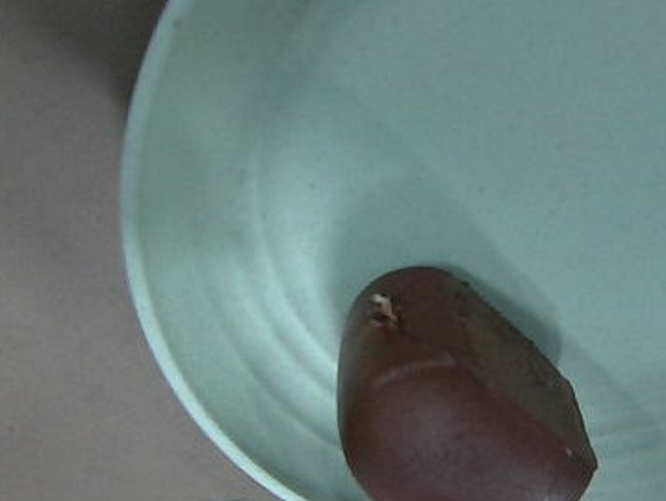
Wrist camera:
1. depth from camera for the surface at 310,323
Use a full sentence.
The estimated depth of the surface at 310,323 from the camera is 19.6 centimeters.
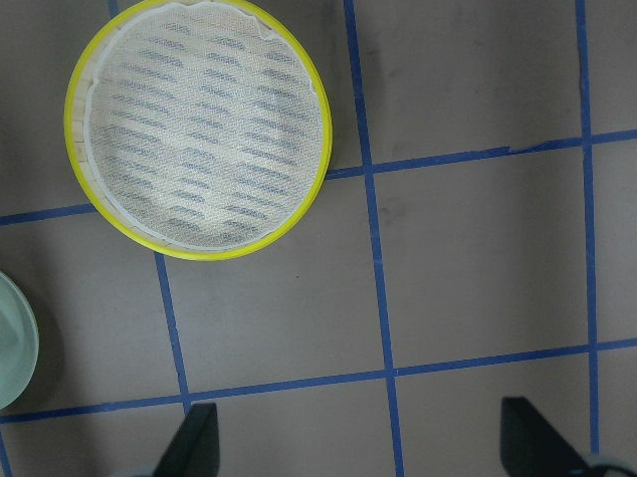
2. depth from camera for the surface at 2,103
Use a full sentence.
The estimated depth of the surface at 2,103 from the camera is 49.8 centimeters.
